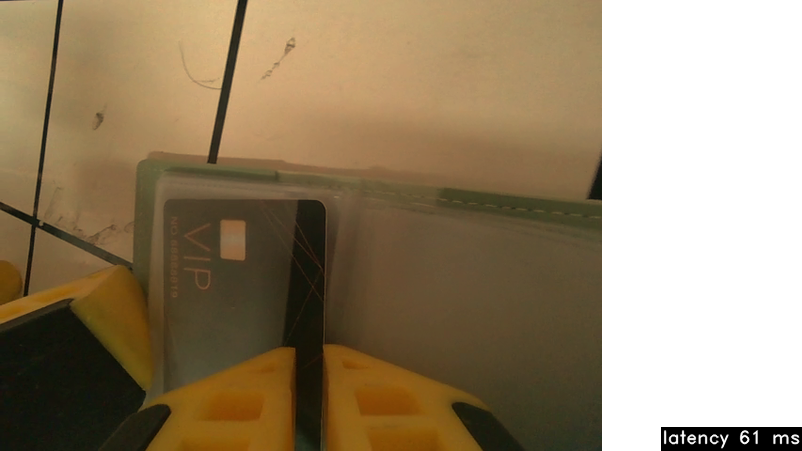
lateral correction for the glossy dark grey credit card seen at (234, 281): Left
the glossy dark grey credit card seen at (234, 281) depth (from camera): 10 cm
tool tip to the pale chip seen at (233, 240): 4 cm
